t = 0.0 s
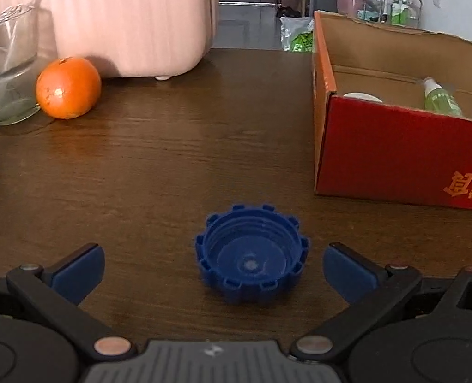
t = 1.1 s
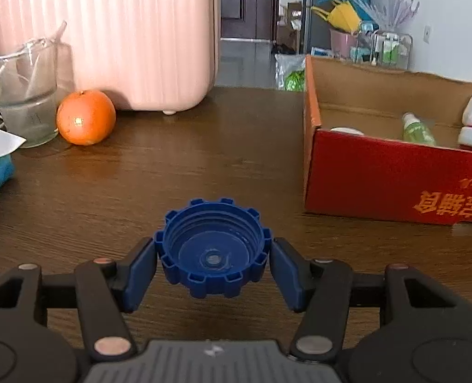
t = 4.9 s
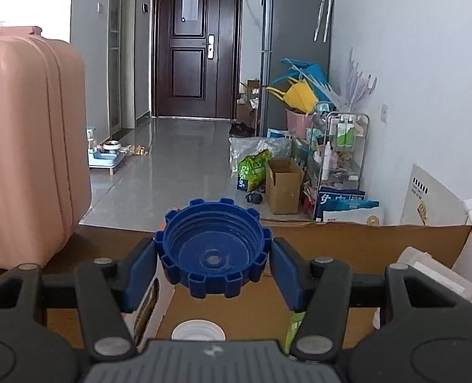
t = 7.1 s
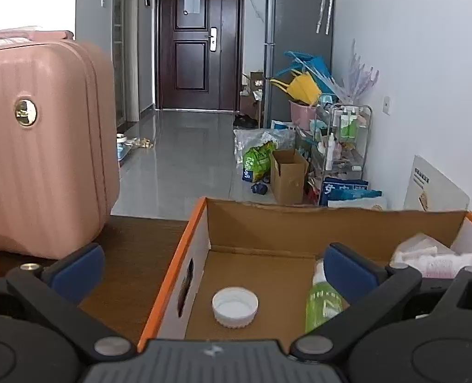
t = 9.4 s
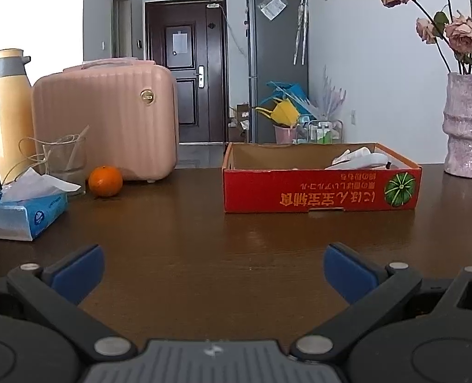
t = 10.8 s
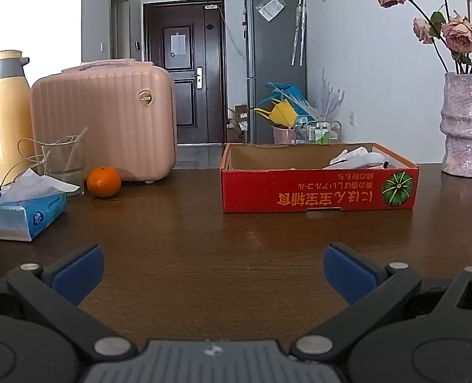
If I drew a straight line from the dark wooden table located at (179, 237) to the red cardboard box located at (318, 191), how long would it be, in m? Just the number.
0.216
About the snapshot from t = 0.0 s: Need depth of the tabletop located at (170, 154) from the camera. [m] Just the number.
0.246
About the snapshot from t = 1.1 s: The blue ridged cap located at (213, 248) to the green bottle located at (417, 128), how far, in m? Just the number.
0.274
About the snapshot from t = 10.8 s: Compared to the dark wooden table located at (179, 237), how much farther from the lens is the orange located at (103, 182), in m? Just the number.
0.127
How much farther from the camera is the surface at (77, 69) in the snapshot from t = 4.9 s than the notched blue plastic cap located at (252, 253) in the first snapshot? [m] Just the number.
0.147
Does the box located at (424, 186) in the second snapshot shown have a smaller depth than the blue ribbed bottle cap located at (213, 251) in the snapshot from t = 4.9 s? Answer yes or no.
No
